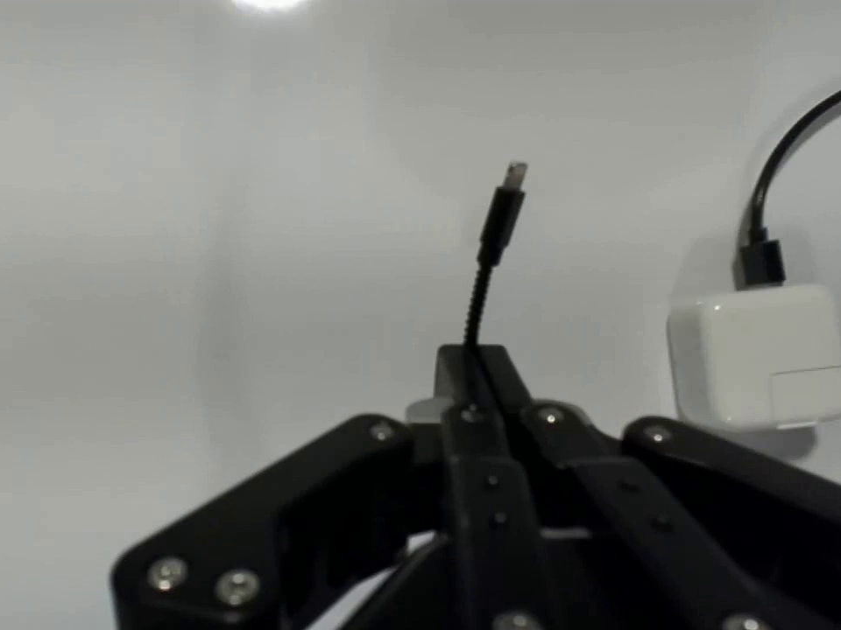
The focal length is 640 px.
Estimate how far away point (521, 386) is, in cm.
14.4
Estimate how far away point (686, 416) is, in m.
0.231
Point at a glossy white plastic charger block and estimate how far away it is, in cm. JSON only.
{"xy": [758, 360], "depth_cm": 21.3}
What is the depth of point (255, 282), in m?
0.242
